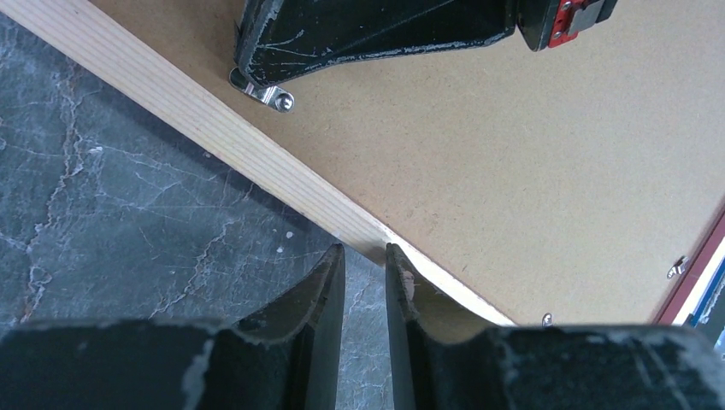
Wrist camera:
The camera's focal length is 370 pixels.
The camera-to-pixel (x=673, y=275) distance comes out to 27.2 cm.
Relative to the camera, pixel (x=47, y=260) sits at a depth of 12.1 cm.
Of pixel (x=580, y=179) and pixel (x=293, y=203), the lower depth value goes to pixel (x=293, y=203).
